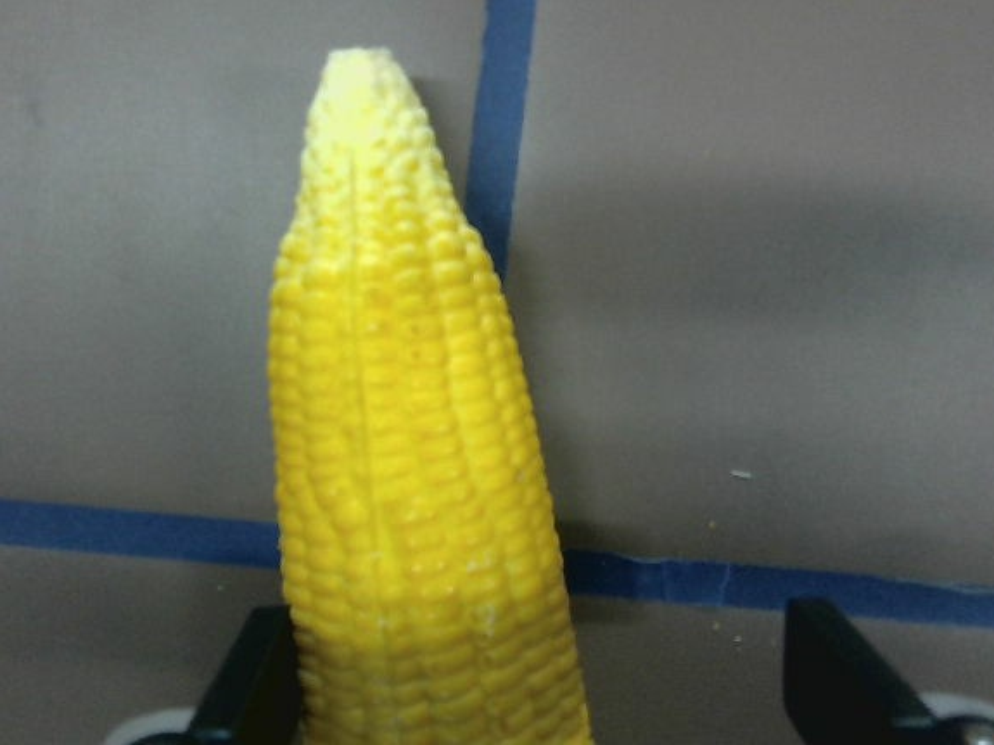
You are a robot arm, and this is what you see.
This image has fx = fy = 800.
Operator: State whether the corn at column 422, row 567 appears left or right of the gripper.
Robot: left
